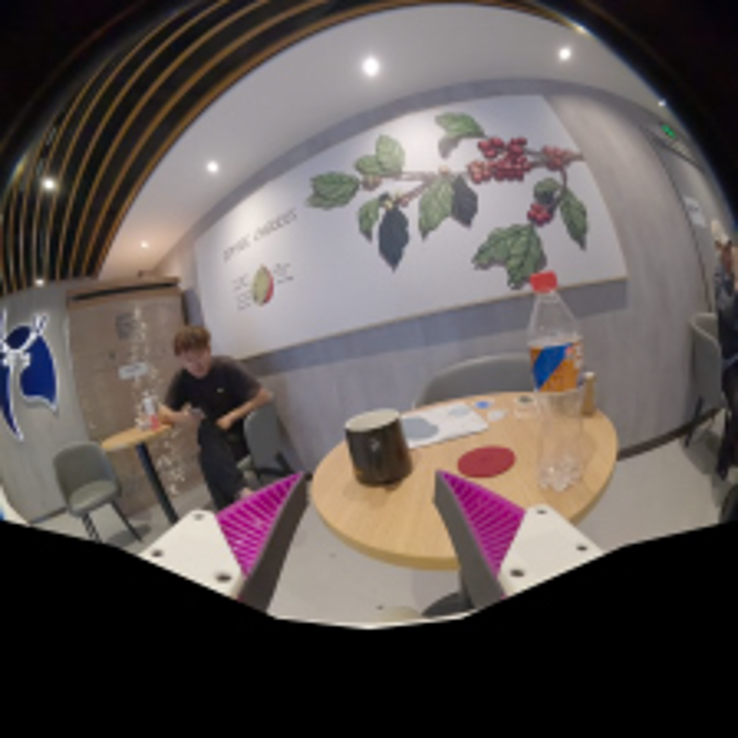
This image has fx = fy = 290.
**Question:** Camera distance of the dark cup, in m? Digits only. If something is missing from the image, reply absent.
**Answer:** 0.40

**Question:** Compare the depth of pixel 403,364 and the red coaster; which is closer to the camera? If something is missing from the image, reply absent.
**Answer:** red coaster

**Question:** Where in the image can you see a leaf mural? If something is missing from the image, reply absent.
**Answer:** 446,192

